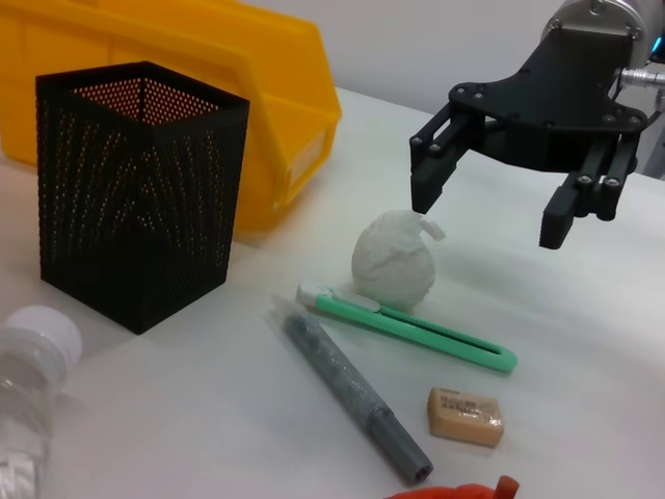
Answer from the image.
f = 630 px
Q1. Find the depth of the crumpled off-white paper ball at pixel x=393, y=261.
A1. ~35.4 centimeters.

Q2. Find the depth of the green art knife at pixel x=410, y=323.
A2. ~36.3 centimeters.

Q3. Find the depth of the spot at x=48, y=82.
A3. ~28.7 centimeters.

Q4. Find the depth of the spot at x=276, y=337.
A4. ~33.8 centimeters.

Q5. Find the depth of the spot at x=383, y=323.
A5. ~35.5 centimeters.

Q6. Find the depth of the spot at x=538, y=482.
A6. ~28.8 centimeters.

